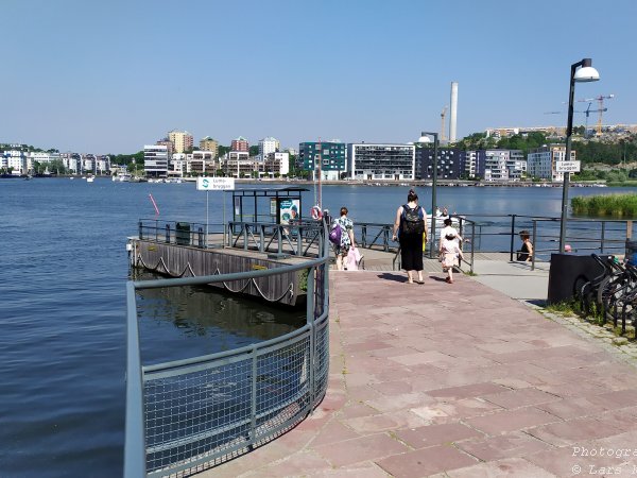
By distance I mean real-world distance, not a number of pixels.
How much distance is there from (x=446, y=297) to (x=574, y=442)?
5.82m

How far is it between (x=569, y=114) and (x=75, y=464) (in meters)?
11.0

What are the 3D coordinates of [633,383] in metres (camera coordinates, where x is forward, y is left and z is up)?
(6.10, -3.05, -1.40)

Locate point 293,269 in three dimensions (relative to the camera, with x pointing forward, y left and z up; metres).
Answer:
(4.83, 0.19, -0.23)

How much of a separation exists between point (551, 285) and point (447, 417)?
5.33m

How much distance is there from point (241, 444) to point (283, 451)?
303mm

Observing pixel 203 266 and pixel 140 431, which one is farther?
pixel 203 266

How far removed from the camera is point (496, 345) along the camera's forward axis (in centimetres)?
752

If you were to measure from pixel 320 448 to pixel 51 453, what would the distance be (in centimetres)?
535

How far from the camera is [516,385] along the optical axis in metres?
6.02

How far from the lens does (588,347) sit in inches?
293

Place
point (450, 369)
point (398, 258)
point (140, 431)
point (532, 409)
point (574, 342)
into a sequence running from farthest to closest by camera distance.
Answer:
point (398, 258) > point (574, 342) > point (450, 369) > point (532, 409) > point (140, 431)

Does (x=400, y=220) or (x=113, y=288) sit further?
(x=113, y=288)

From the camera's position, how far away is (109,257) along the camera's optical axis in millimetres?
31213

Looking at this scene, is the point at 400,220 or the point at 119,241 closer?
the point at 400,220

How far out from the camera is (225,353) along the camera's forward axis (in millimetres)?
4117

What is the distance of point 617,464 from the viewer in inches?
170

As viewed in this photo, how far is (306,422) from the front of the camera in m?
4.96

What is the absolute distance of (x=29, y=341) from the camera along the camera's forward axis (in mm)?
14225

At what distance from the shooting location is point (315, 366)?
5211 mm

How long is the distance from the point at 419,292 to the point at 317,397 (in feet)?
19.1

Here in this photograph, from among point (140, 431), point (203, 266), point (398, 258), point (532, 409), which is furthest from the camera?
point (203, 266)

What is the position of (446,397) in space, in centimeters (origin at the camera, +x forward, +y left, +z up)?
(561, -114, -142)
